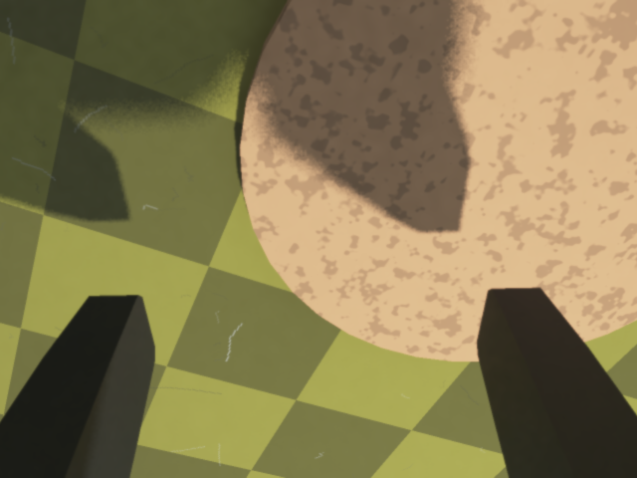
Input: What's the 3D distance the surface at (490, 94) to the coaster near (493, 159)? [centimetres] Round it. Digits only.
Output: 1
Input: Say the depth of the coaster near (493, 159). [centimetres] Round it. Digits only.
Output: 10
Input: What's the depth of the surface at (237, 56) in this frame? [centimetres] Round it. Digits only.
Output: 9
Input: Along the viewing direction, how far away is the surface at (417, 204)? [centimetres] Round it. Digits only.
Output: 10
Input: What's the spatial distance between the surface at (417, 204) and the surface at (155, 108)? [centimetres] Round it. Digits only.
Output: 5
